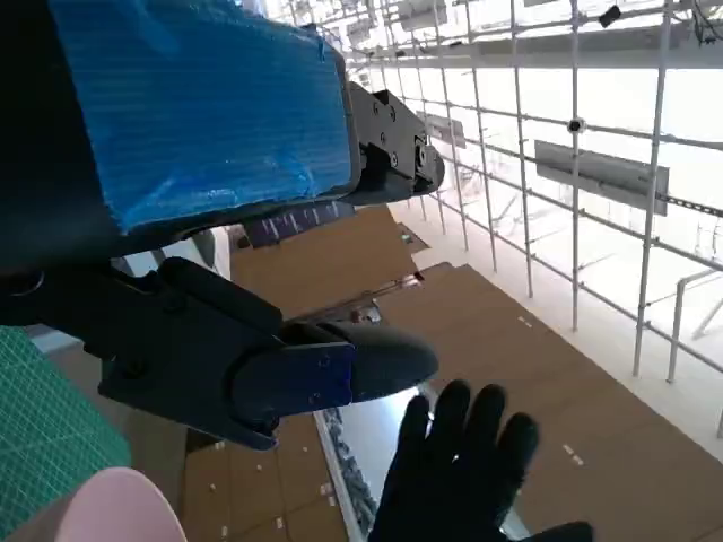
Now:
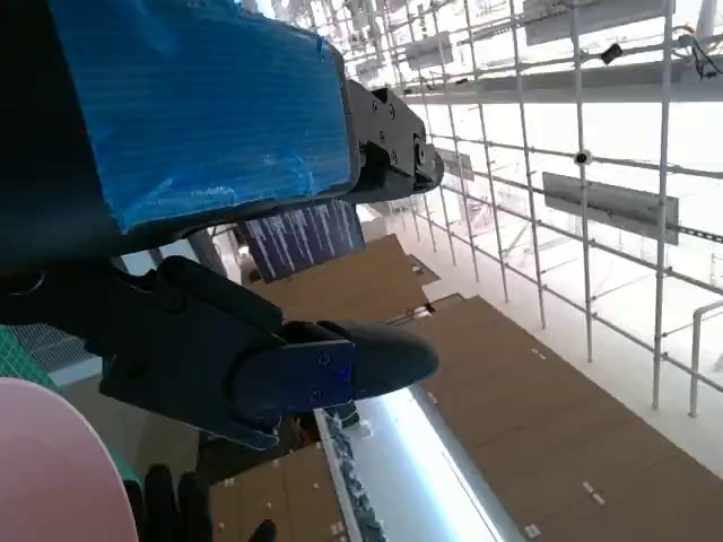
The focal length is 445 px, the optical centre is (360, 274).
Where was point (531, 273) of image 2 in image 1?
[520, 242]
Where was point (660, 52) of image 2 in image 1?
[659, 15]
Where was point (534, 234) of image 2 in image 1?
[525, 203]
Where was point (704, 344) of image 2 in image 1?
[685, 313]
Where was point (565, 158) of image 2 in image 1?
[558, 126]
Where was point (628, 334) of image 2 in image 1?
[613, 303]
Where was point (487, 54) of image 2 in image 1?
[482, 16]
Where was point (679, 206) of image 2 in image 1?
[669, 176]
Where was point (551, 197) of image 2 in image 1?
[543, 165]
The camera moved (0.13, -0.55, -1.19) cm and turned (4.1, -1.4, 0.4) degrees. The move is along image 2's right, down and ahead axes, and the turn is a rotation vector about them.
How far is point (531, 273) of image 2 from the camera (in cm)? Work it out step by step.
Match in image 1: (520, 242)
Lens distortion: small
Corrected for the turn = (520, 242) rotated by (-4.1, 1.4, -0.4) degrees = (532, 273)
Disparity in x = 532 - 531 = 1 px, too small to triangulate
Depth by eye ≈ 389.7 cm
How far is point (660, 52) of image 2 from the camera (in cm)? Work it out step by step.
Match in image 1: (659, 15)
Lens distortion: small
Corrected for the turn = (659, 15) rotated by (-4.1, 1.4, -0.4) degrees = (661, 50)
Disparity in y = 50 - 52 = -2 px, too small to triangulate
Depth by eye ≈ 233.4 cm
